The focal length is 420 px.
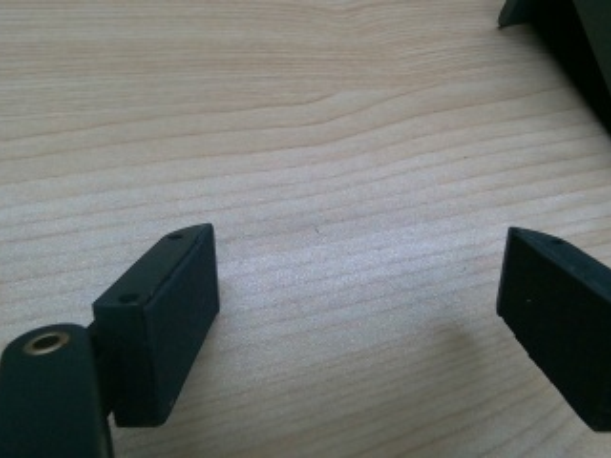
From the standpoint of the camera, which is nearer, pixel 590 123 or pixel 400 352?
pixel 400 352

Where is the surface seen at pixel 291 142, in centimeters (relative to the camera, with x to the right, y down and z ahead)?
(-0.5, -2.8, 13.5)

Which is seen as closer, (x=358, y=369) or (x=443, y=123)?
(x=358, y=369)

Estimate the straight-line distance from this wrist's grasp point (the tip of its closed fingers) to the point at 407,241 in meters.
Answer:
0.02

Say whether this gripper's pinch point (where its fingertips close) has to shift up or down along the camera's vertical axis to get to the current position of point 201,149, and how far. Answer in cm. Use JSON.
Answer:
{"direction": "up", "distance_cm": 3.2}

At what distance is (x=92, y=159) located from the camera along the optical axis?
0.405ft

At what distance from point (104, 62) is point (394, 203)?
0.360 ft

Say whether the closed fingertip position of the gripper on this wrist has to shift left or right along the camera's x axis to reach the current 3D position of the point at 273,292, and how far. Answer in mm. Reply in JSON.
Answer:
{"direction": "left", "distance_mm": 22}

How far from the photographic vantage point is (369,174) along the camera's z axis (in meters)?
0.13

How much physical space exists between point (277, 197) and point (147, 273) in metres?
0.06

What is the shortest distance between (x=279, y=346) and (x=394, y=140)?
0.08m

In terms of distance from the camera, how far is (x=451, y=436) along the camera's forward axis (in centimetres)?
9.6

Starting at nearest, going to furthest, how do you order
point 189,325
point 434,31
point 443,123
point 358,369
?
1. point 189,325
2. point 358,369
3. point 443,123
4. point 434,31

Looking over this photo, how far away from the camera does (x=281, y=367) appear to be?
10.0 centimetres

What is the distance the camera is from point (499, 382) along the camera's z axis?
0.338ft

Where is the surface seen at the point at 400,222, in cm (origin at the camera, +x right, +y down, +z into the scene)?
(2.8, -0.2, 12.4)

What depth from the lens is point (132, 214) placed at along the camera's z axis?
0.12 meters

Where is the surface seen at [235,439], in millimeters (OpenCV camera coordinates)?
(-15, 47, 92)

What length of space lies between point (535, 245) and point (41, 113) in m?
0.14

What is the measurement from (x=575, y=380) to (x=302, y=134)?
10.0 cm

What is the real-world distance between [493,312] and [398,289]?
0.03 meters

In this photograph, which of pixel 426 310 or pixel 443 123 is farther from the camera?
pixel 443 123

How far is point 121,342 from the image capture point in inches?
2.51

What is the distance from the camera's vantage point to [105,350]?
0.06m

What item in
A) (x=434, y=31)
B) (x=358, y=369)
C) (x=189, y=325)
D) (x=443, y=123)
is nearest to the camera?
(x=189, y=325)

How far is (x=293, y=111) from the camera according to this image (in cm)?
14.2

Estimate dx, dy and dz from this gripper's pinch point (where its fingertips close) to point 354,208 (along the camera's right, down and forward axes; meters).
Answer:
(0.001, -0.014, 0.012)
